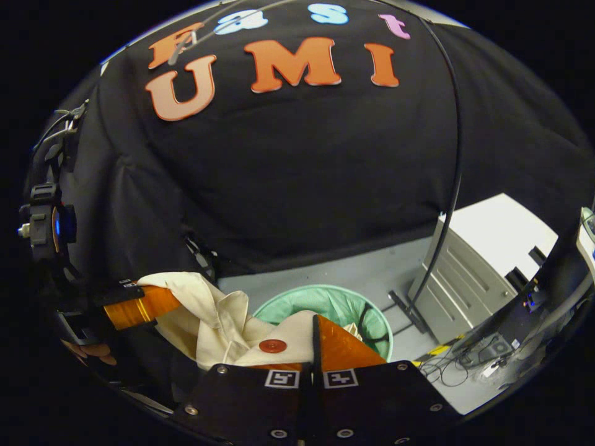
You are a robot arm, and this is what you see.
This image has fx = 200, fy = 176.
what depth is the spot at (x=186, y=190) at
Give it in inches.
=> 32.6 in
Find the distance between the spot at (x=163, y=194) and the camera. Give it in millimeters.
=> 771 mm
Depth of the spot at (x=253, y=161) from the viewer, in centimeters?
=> 80.3 cm
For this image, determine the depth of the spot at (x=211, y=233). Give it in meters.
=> 1.007 m
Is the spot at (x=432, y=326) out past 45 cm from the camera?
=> yep
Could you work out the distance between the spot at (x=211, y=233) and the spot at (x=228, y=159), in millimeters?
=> 470 mm
